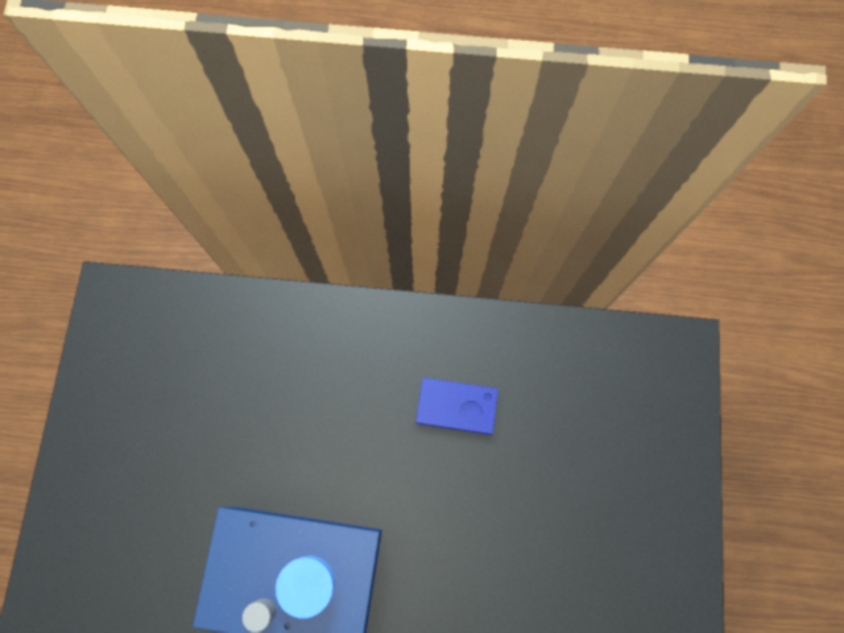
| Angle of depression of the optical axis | 75° |
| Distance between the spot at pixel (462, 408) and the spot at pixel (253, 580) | 289 millimetres |
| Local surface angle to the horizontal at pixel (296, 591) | 0° |
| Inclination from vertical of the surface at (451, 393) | 90° |
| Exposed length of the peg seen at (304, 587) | 29 millimetres |
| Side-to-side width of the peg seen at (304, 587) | 54 millimetres |
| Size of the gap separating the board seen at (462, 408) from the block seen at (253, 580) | 124 millimetres |
